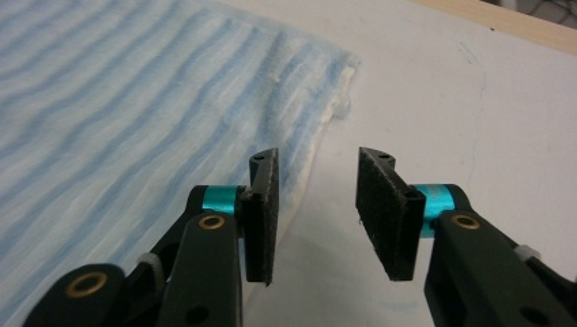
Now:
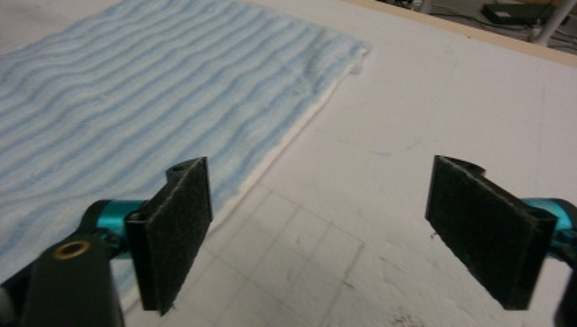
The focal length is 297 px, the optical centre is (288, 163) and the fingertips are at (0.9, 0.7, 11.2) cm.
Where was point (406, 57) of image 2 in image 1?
[413, 78]
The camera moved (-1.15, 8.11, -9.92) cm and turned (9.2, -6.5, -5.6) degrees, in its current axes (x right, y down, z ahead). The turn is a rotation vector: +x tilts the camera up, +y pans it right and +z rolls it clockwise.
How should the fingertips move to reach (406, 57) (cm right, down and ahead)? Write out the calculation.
Match in image 1: (413, 78)
Lens distortion: small
With the camera's turn undone = (413, 78) rotated by (-9.2, 6.5, 5.6) degrees = (456, 139)
Disparity in y = 139 − 57 = 82 px
Pixels from centre = 139 − 163 = -24 px
Depth = (focal length × move down − pixels from centre × move ahead) ÷ disparity = (297 × 8.11 − (-24) × (-9.92)) ÷ 82 = (2408.67 − 238.08) ÷ 82 = 2170.59 ÷ 82 = 26.5 cm
Right of the camera = (x − centre x) × depth ÷ focal length = (406 − 288) × 26.5 ÷ 297 = 10.5 cm
Down from the camera = (y − centre y) × depth ÷ focal length = (57 − 163) × 26.5 ÷ 297 = -9.5 cm
From the fingertips = (right, down, depth) − fingertips = (10.5, -9.5, 26.5) − (0.9, 0.7, 11.2) = (9.6, -10.2, 15.3) cm
If I closed now, would that point be between the fingertips? no
